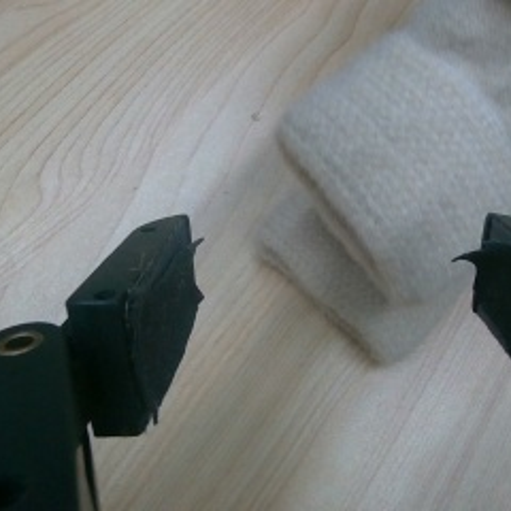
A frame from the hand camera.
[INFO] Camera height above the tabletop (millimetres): 177
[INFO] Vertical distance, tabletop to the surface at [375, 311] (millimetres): 15
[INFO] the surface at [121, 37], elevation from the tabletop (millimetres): 0
